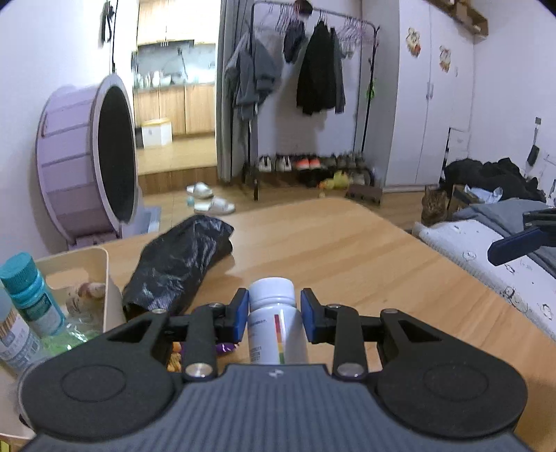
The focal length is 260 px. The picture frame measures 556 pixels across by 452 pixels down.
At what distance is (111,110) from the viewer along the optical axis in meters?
1.11

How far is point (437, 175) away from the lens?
2.08 metres

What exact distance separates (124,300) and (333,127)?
214.4 centimetres

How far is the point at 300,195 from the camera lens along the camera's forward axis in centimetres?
186.4

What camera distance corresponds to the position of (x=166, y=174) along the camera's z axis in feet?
6.07

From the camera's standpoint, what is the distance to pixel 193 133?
9.917ft

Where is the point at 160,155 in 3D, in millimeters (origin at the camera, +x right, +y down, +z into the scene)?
(-1121, -769, 2274)

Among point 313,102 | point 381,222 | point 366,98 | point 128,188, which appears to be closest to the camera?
point 381,222

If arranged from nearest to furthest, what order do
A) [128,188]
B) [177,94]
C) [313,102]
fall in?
[128,188], [313,102], [177,94]

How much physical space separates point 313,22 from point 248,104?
89.7 cm

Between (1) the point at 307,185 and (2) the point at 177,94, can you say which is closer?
(1) the point at 307,185

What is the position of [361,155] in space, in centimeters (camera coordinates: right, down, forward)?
(72.8, -66.5, 202.5)

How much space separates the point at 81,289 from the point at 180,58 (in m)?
3.74

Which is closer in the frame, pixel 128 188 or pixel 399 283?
pixel 399 283

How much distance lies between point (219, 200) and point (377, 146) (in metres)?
1.32

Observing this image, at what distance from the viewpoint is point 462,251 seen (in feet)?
1.57

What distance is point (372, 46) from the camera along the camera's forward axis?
156.3 cm

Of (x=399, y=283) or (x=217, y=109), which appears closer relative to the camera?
(x=399, y=283)

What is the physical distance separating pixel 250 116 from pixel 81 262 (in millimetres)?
1542

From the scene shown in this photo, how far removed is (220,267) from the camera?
12.03 inches

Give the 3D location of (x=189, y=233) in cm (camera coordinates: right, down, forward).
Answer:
(-9.6, -0.2, 28.1)

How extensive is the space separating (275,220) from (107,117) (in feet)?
4.47

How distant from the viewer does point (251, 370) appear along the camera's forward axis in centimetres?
6.3
